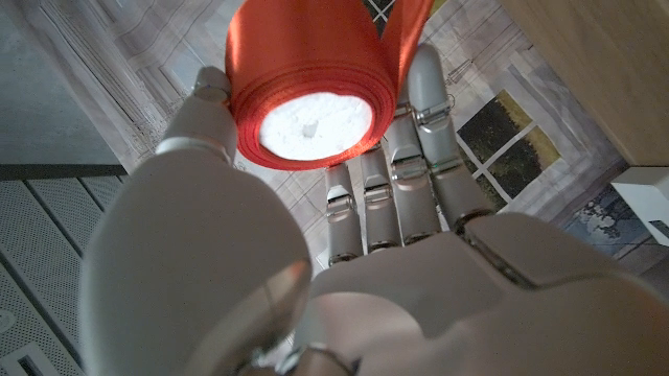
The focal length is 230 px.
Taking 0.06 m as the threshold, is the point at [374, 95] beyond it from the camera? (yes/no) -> Yes
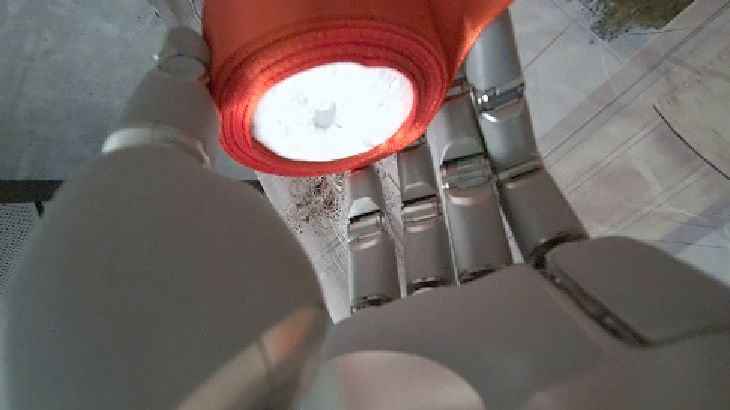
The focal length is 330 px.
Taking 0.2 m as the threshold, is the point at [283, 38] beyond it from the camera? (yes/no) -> No
